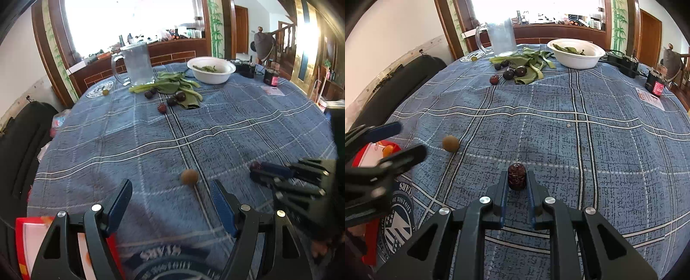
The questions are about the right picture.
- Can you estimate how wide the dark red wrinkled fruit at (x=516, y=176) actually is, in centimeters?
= 1.7
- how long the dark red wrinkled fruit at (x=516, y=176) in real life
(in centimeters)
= 2.6
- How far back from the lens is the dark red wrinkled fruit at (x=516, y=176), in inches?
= 4.5
